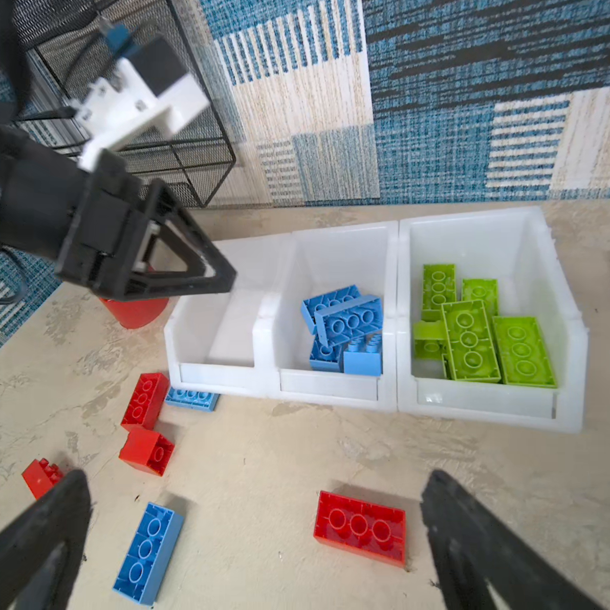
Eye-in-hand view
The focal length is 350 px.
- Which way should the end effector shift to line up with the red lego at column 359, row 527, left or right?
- right
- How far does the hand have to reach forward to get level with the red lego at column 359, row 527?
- 3.8 inches
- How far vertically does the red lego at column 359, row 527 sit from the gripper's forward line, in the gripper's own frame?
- 6.8 inches down
